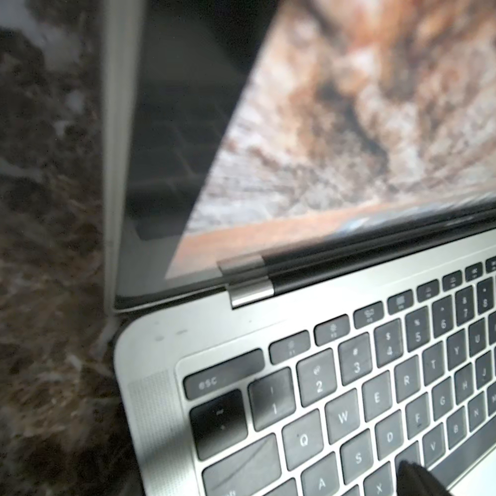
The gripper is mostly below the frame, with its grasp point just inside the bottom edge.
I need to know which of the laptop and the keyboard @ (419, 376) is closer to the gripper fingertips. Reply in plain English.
Of the laptop and the keyboard @ (419, 376), the one with less distance to the fingertips is the laptop.
